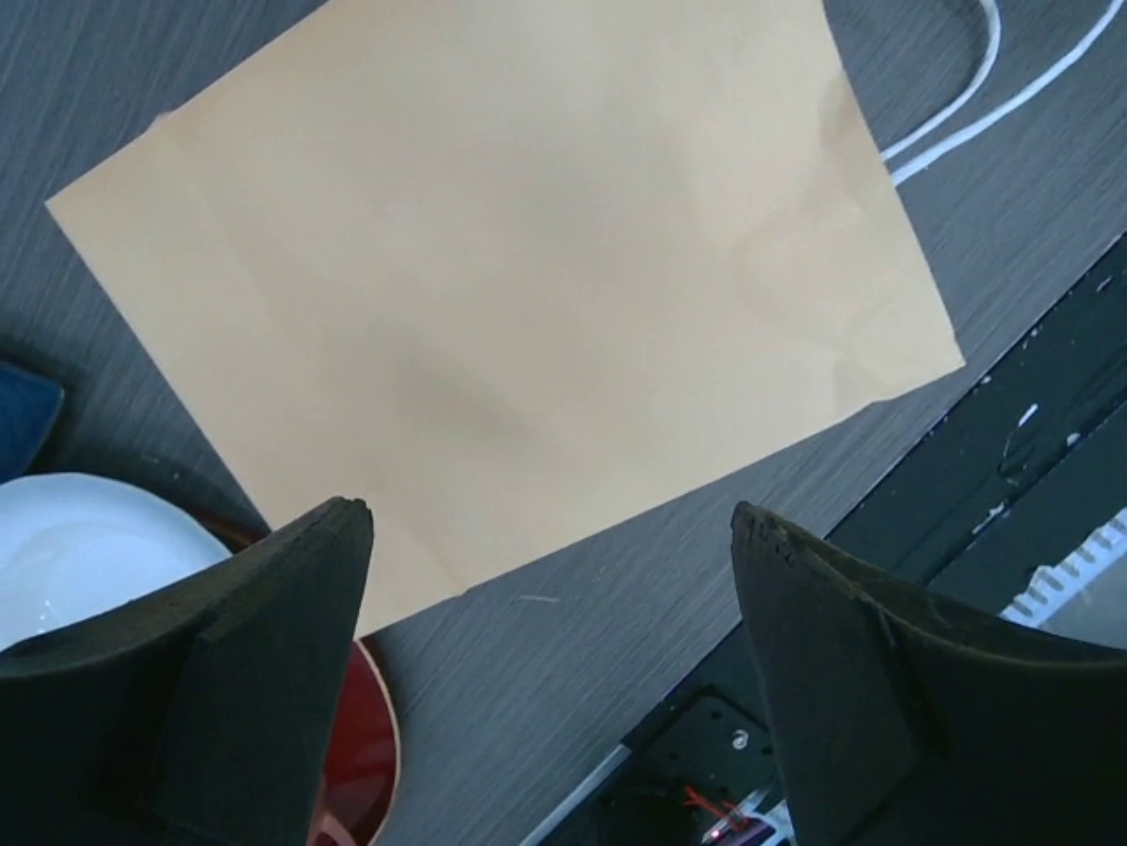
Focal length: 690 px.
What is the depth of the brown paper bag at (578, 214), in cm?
24.9
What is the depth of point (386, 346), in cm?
25.5
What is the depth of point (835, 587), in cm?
9.3
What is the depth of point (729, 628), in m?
0.405
